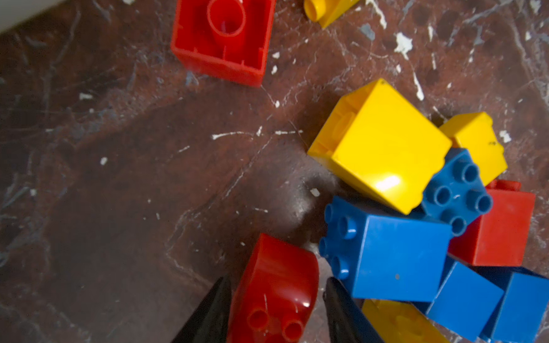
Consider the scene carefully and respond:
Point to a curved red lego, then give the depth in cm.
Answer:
[271,275], 8.5 cm

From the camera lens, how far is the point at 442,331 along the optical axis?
5.09 inches

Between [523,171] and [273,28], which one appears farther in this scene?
[523,171]

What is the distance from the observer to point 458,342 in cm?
13.2

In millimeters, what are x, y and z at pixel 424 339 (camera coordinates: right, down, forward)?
(69, 73, 95)

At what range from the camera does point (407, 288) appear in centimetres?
8.4

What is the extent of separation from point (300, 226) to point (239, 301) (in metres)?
0.042

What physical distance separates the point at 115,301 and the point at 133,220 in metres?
0.038

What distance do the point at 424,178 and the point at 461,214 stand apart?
1.61 inches

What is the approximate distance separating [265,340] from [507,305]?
0.136 meters

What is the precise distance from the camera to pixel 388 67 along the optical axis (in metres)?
0.104

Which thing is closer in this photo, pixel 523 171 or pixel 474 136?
pixel 474 136

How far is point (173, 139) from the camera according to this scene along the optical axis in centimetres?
9.5

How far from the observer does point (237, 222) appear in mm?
103

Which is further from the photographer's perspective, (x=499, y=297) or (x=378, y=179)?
(x=499, y=297)

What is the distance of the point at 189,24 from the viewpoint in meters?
0.071

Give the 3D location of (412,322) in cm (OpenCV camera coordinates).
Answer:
(7.0, 7.1, 10.4)

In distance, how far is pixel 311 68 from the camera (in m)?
0.099
